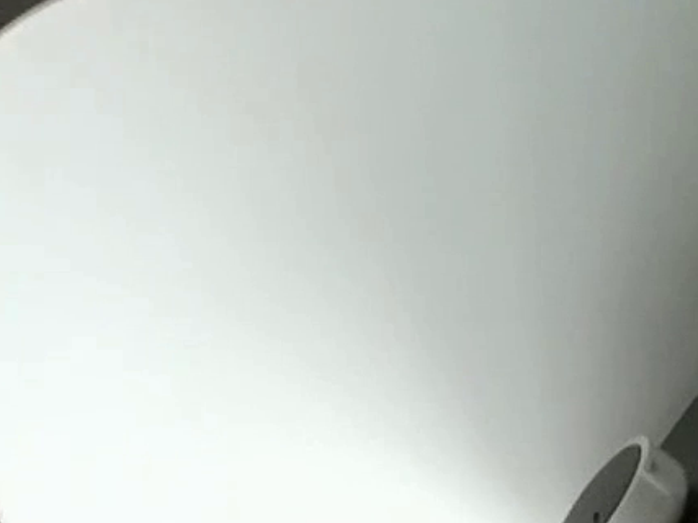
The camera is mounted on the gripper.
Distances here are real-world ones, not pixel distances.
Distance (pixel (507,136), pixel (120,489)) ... 17 cm
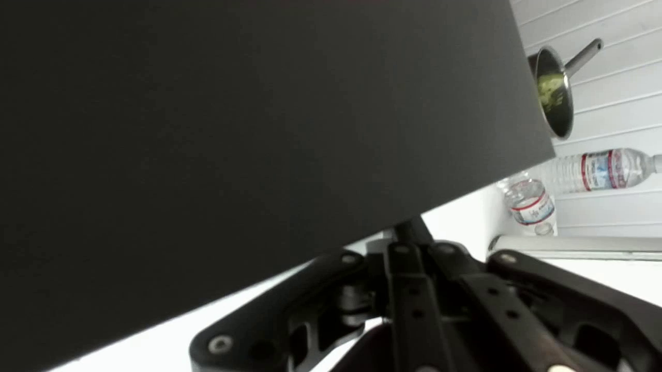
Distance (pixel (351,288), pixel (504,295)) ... 4 cm
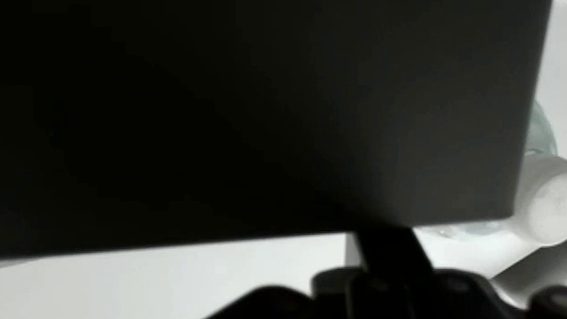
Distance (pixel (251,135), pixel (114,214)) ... 3 cm
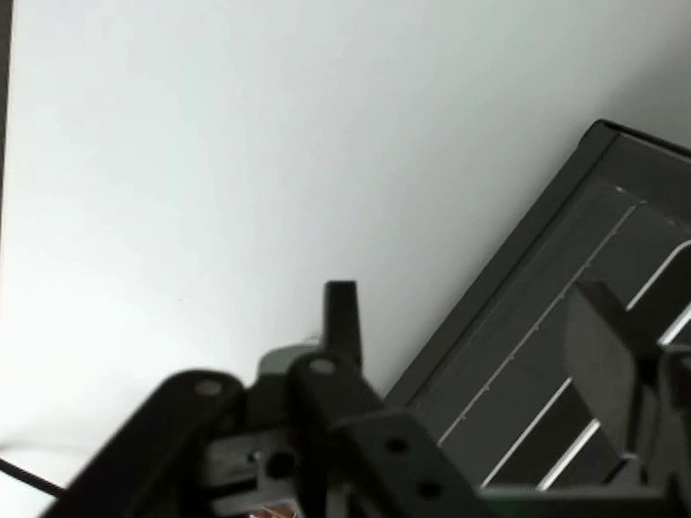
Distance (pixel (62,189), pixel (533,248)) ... 32 cm
